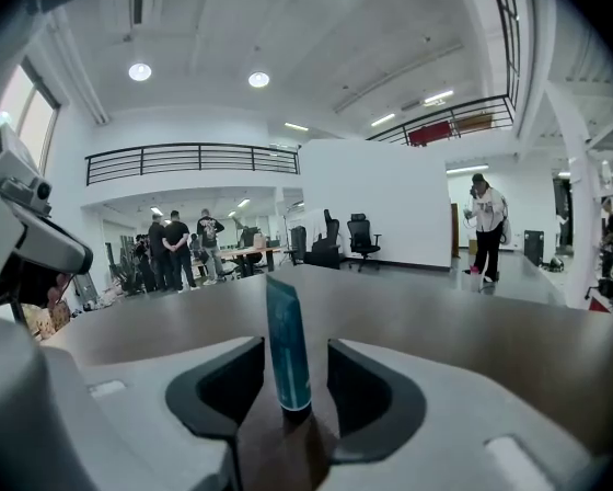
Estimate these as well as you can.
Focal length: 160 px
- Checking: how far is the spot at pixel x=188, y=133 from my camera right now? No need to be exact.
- Roughly 3.5m.
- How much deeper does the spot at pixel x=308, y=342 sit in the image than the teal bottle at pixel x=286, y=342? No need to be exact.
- My estimate is 0.1m.
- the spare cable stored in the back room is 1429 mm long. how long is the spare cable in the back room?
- the spare cable is 1429 mm long.
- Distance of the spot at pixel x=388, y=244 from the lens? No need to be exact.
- 3.3m or so.
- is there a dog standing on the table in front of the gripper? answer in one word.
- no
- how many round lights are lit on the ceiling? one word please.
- two
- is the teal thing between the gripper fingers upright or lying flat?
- upright
